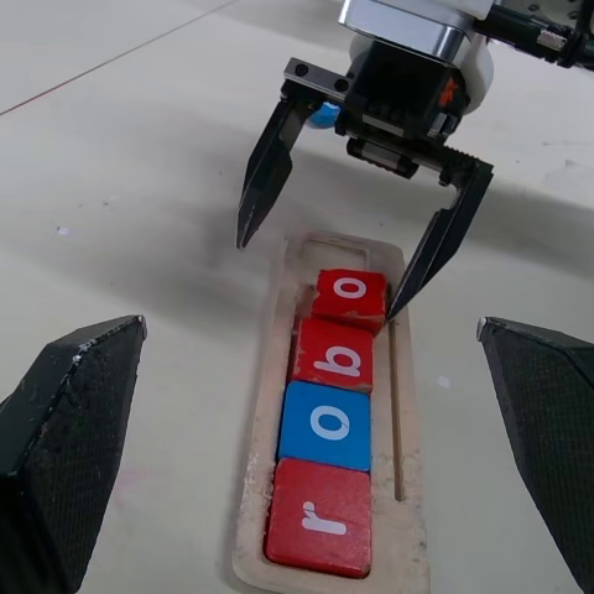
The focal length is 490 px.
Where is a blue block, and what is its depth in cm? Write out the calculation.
Position in the image: (324, 430)
Edge pixels: (282, 419), (369, 432)
Size in the image = √((369 - 282)² + (432 - 419)²) = 88 px
Actual size ≈ 3.1 cm
Depth = focal length · actual size / size in the image = 490 · 3.1 / 88 = 17.3 cm
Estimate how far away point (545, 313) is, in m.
0.24
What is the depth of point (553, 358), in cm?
7.9
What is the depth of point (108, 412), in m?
0.08
